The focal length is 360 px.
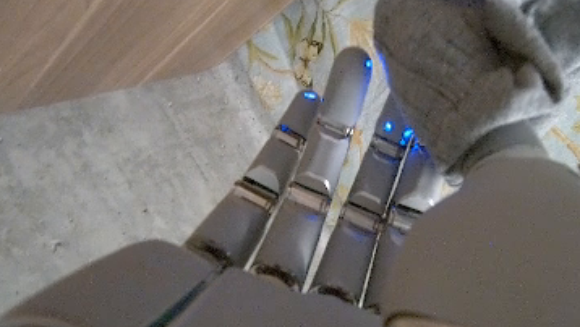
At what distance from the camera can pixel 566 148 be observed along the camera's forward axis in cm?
48.9

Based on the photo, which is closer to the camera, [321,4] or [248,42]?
[321,4]

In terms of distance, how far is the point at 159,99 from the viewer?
0.625 meters

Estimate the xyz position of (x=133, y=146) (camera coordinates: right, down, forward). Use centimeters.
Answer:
(-21.0, -1.8, 56.0)

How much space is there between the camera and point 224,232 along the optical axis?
0.104 metres

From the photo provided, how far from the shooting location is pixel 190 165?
61.6 cm

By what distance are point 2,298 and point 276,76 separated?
19.04 inches

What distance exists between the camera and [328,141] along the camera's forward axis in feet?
0.408

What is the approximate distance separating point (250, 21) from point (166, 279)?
1.887 feet

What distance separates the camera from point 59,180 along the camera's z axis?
0.473 metres

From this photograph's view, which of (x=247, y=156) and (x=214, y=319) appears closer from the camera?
(x=214, y=319)

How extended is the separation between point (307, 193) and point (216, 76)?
2.163 ft

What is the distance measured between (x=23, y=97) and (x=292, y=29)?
38.6 cm

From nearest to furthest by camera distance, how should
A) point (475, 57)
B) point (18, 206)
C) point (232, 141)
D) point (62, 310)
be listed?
point (62, 310) < point (475, 57) < point (18, 206) < point (232, 141)

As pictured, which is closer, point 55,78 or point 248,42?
point 55,78

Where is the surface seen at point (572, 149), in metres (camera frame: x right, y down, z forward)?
(0.431, -0.023, 0.485)

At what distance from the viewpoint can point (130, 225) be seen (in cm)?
50.9

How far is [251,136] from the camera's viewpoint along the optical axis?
2.468 ft

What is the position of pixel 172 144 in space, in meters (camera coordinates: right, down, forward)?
(-0.173, -0.023, 0.607)

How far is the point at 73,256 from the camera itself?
1.473 ft

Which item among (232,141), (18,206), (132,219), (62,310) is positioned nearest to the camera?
(62,310)

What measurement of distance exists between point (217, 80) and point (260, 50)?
98 mm

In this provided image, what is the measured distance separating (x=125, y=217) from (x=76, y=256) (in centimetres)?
7.2
